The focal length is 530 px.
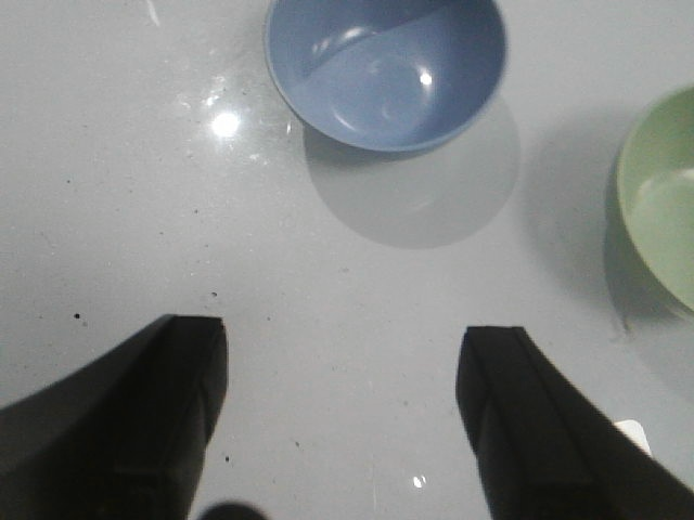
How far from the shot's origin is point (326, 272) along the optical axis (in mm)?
318

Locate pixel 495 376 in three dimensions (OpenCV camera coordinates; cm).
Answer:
(2.5, 2.4, 9.2)

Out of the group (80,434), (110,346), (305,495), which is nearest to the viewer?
(80,434)

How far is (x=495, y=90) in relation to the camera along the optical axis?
284 millimetres

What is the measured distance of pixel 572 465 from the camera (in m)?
0.07

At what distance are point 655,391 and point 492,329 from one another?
248 mm

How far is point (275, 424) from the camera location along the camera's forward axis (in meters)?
0.29

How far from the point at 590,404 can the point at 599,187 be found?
278mm

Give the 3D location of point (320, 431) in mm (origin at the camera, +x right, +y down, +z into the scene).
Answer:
(-15, 108, 294)

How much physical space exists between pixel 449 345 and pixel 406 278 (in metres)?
0.04

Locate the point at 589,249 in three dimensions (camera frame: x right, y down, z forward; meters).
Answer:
(0.144, 0.008, 0.320)

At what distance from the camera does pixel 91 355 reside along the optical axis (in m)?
0.31

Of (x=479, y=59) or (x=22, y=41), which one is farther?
(x=22, y=41)

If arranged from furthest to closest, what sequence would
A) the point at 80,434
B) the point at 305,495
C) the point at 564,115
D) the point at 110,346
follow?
the point at 564,115 > the point at 110,346 > the point at 305,495 > the point at 80,434

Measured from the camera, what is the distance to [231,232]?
0.33 meters

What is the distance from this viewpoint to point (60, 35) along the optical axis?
14.47 inches

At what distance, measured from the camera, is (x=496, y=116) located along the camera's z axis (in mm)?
347

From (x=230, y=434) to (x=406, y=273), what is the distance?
134mm

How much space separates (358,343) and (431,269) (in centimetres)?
6.2

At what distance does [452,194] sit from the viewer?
332 millimetres

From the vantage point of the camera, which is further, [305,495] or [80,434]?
[305,495]

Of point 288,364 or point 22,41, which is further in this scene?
point 22,41

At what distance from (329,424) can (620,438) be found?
0.23 m
